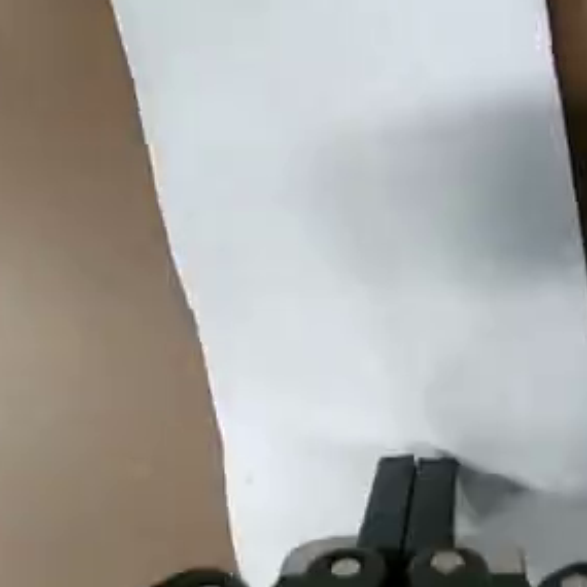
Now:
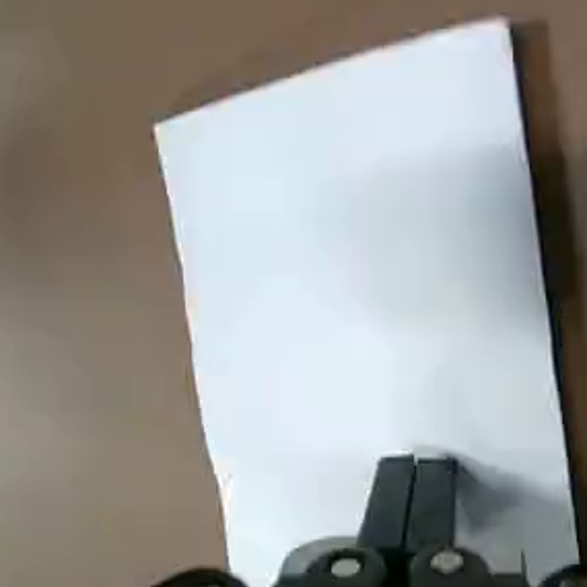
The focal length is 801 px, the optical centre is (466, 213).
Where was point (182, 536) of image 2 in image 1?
[158, 385]
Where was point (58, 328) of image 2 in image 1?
[21, 194]
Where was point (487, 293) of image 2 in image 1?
[472, 8]
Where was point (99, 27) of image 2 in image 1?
out of view
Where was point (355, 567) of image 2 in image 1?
on the gripper
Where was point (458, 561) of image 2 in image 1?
on the gripper
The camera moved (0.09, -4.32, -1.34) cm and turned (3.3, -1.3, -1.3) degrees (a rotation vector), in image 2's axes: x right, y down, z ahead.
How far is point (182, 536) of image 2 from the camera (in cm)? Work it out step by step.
Same point in image 1: (158, 385)
Lens distortion: small
With the camera's turn undone = (158, 385) rotated by (-3.3, 1.3, 1.3) degrees = (170, 425)
Disparity in y = 425 - 536 = -111 px
Pixels from centre = 425 - 213 = 212 px
Depth = (focal length * move down - pixels from centre * move ahead) / disparity = (801 * (-4.32) - 212 * (-1.34)) / (-111) = (-3460.32 - (-284.08)) / (-111) = -3176.24 / (-111) = 28.6 cm
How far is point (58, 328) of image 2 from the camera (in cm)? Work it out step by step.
Same point in image 1: (21, 194)
Lens distortion: small
With the camera's turn undone = (21, 194) rotated by (-3.3, 1.3, 1.3) degrees = (45, 230)
Disparity in y = 230 - 328 = -98 px
Pixels from centre = 230 - 213 = 17 px
Depth = (focal length * move down - pixels from centre * move ahead) / disparity = (801 * (-4.32) - 17 * (-1.34)) / (-98) = (-3460.32 - (-22.78)) / (-98) = -3437.54 / (-98) = 35.1 cm
